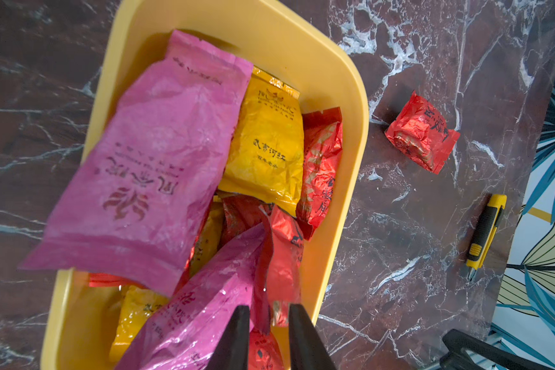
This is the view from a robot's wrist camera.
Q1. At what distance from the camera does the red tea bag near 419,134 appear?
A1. Roughly 9.8 inches

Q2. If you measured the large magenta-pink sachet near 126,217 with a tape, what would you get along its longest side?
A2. Roughly 5.2 inches

